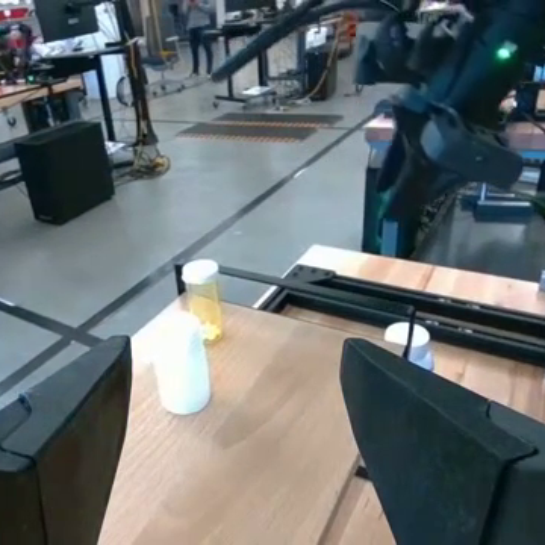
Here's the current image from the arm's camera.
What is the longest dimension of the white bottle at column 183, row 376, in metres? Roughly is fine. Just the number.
0.06

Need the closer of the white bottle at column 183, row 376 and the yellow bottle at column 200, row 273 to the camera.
white bottle

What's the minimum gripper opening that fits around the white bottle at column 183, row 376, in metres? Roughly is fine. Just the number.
0.03

